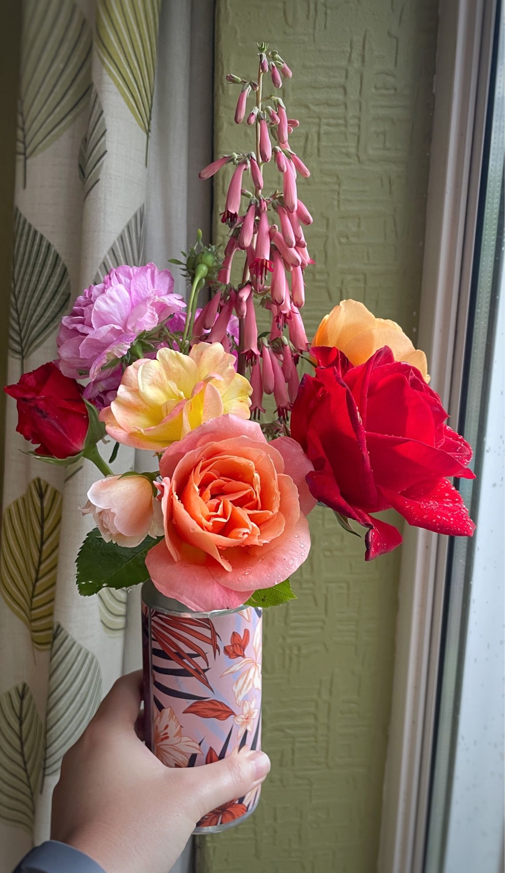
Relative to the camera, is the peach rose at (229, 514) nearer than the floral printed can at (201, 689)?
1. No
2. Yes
2. Yes
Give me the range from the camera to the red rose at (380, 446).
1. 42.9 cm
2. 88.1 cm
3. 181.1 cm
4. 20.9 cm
1. 42.9 cm
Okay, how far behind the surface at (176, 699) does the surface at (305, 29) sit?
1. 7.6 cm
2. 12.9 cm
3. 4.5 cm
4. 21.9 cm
4. 21.9 cm
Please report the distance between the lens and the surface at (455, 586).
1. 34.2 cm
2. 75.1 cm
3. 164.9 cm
2. 75.1 cm
